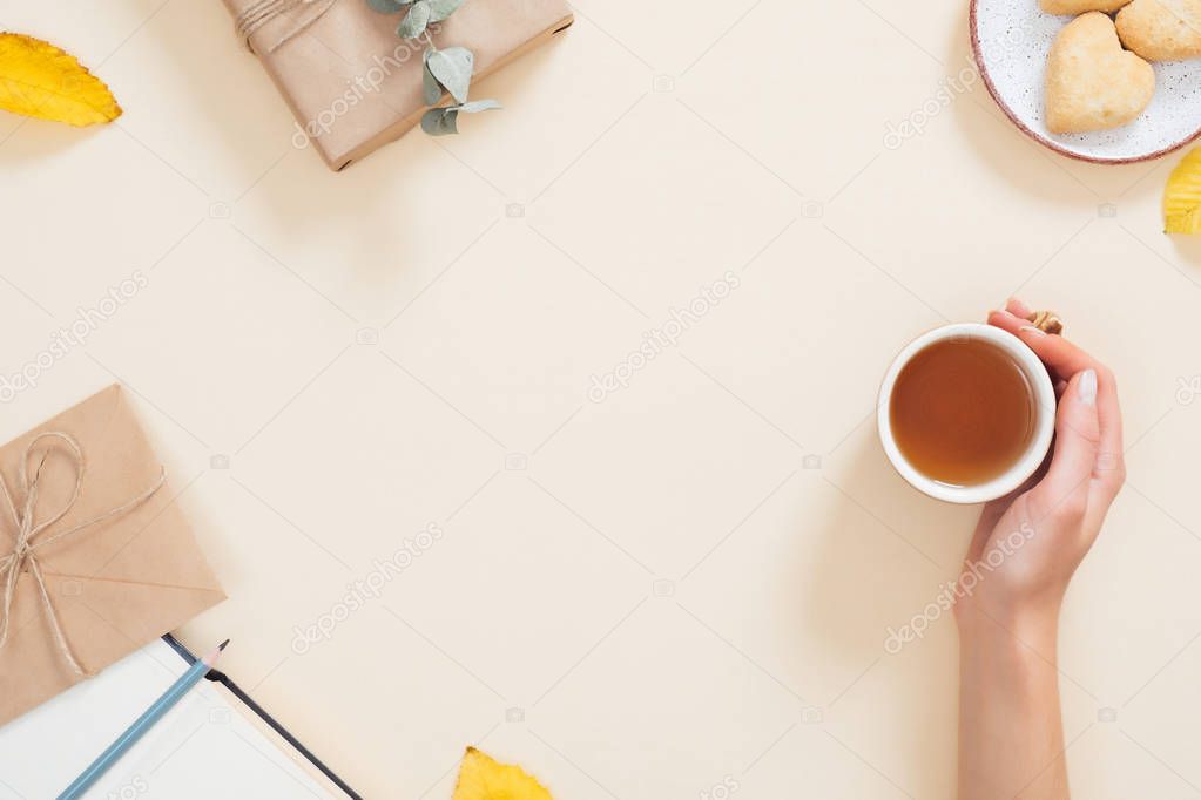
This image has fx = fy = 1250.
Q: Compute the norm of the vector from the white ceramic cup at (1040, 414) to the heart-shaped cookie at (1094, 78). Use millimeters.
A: Roughly 166 millimeters in a straight line.
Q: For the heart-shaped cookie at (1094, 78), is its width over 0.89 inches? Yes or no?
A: Yes
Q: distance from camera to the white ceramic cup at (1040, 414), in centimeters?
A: The depth is 59.7 centimeters.
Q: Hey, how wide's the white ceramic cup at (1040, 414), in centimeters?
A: 8.5 centimeters or so.
